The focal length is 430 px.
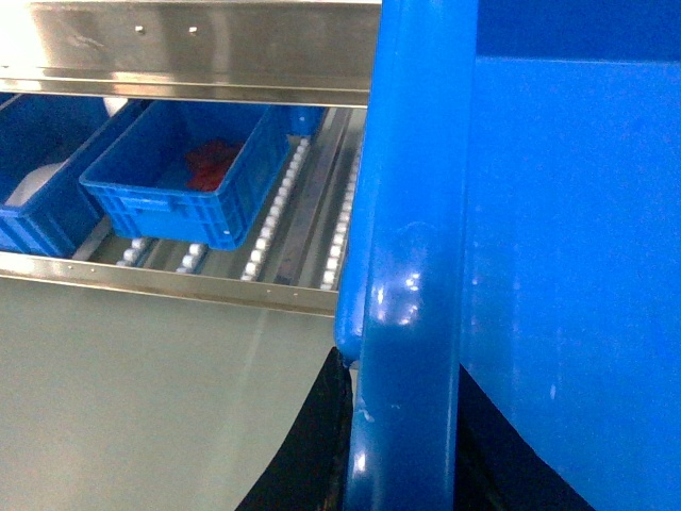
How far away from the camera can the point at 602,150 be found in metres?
0.245

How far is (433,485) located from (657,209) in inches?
9.08

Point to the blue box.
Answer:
(182, 182)

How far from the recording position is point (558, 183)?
0.796ft

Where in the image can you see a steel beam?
(190, 49)

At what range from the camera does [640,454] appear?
0.195 metres

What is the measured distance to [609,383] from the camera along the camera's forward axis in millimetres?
210

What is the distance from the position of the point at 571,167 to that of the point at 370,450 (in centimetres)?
23.5

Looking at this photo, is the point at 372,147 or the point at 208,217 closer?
the point at 372,147

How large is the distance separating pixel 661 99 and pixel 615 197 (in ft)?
0.201

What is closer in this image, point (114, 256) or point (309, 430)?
point (309, 430)

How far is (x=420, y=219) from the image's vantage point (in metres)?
0.070

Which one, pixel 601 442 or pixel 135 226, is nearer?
pixel 601 442

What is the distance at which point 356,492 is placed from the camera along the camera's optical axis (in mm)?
62

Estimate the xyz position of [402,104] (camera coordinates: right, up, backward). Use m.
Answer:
(0.009, 0.028, -0.076)

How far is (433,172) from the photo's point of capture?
0.072 metres

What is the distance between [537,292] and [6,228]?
3.403 feet

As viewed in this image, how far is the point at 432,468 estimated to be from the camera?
62 mm

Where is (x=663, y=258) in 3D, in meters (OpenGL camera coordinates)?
(0.159, 0.004, -0.217)
